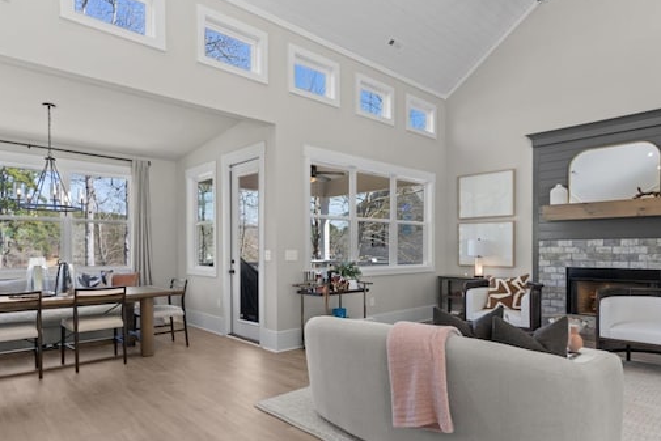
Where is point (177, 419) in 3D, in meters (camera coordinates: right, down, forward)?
(-1.09, 1.42, 3.00)

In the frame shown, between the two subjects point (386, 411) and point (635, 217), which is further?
point (635, 217)

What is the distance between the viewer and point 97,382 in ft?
12.7

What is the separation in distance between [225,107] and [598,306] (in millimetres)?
4350

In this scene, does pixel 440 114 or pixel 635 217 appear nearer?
pixel 635 217

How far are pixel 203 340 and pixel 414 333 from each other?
4.06 meters

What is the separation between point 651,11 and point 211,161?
613 centimetres

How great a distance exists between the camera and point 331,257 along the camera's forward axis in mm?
5644

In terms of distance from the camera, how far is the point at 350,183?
5.80 metres

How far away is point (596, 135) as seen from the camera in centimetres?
546

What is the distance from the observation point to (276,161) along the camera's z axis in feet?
16.2

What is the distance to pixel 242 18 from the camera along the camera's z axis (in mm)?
4674

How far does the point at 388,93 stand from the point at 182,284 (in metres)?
4.03

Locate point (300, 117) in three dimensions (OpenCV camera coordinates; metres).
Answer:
(-0.36, -1.27, 5.17)

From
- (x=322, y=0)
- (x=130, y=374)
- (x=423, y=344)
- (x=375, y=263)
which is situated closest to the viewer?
(x=423, y=344)

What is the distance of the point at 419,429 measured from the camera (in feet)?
7.22

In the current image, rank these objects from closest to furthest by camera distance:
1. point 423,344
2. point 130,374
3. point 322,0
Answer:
1. point 423,344
2. point 130,374
3. point 322,0

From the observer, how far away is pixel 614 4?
17.6 feet

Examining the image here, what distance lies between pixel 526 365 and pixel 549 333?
1.04 ft

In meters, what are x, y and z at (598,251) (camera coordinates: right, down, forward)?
(3.59, 0.42, 5.36)

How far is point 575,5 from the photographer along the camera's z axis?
572 centimetres

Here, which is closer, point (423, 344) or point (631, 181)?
point (423, 344)

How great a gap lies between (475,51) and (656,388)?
519 cm
